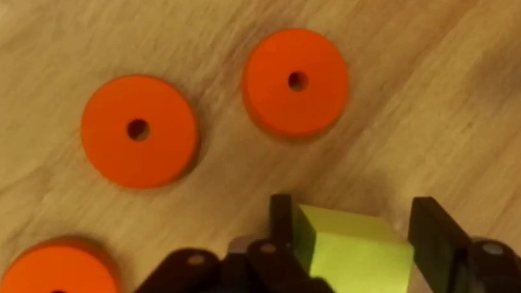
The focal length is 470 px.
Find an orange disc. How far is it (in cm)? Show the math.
Pixel: (139, 123)
Edges: (81, 132), (197, 132)
Size in pixels = 197 - 81 = 116 px
Real size ≈ 3.6 cm
Distance from the camera = focal length × real size / size in pixels = 470 × 3.6 / 116 = 14.6 cm
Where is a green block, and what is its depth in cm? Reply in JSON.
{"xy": [351, 252], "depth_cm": 14.2}
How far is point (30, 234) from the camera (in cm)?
15.5
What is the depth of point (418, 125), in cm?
18.0
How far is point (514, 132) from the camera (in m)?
0.188
